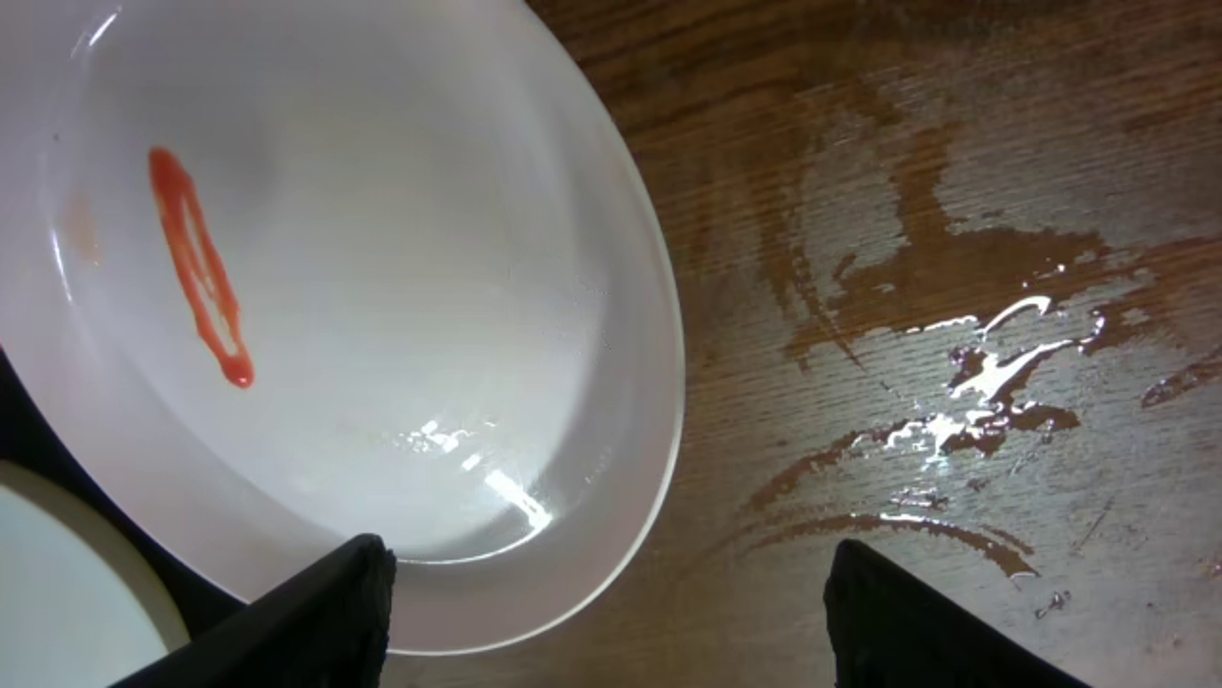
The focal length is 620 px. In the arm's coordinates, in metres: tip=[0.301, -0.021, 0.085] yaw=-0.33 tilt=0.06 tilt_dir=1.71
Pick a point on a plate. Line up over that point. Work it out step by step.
Plate: at (340, 335)
Spot straight below the gripper: (615, 368)
Offset right in the image ~ -0.078 m
Offset up in the image ~ 0.004 m
Image right, in the arm's axes = (cos(yaw), sin(yaw)) = (cos(-0.33), sin(-0.33)) = (0.946, -0.324)
Image up, in the arm's axes = (-sin(yaw), cos(yaw)) = (0.324, 0.946)
Move = offset right * image right + offset up * image up = -0.078 * (0.946, -0.324) + 0.004 * (0.324, 0.946) = (-0.072, 0.029) m
Goal = tip + move = (0.301, -0.021) + (-0.072, 0.029) = (0.229, 0.008) m
Distance to move = sqrt((-0.072)**2 + 0.029**2) = 0.078 m
Lined up before moving (within 0.02 m)? 0.078 >= 0.02, so no
